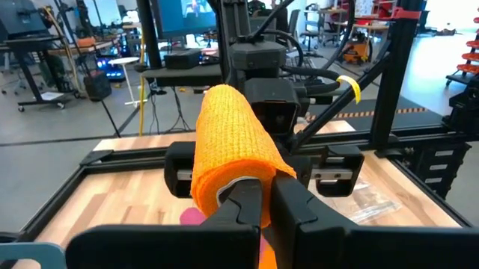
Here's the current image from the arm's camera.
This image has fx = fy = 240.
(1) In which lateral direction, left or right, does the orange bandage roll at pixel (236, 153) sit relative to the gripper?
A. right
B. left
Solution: B
